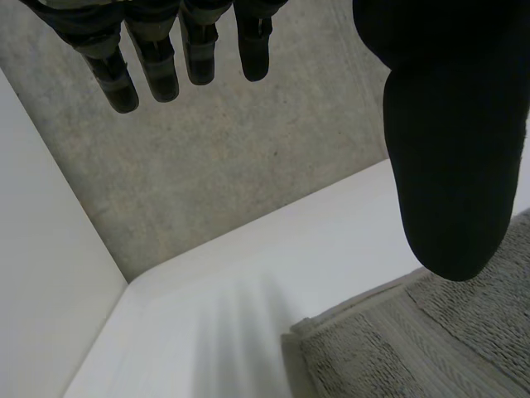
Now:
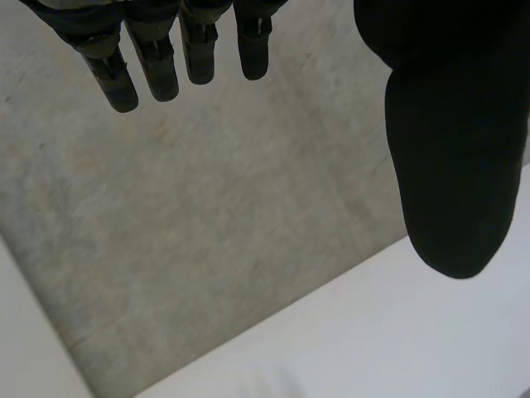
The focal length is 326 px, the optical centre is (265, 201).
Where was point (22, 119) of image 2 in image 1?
out of view
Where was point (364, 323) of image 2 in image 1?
[385, 203]
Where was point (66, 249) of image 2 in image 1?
[85, 119]
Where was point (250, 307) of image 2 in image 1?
[267, 194]
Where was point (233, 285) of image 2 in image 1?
[252, 171]
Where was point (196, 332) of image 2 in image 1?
[213, 214]
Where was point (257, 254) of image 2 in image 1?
[278, 142]
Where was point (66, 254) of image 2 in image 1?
[86, 124]
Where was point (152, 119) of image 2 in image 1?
out of view
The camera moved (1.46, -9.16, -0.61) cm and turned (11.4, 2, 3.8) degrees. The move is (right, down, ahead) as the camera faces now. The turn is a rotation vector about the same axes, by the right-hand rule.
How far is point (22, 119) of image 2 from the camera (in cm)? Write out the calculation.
Match in image 1: out of view, so can't triangulate
Depth by eye: about 55.1 cm
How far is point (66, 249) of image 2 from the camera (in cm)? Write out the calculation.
Match in image 1: (85, 119)
Lens distortion: small
Corrected for the turn = (85, 119) rotated by (-11.4, -2, -3.8) degrees = (72, 197)
Parallax in y = 197 - 249 = -52 px
Pixels from centre = 197 - 201 = -4 px
Depth = (focal length * move down - pixels from centre * move ahead) / parallax = (326 * (-9.16) - (-4) * (-0.61)) / (-52) = (-2986.16 - 2.44) / (-52) = -2988.6 / (-52) = 57.5 cm
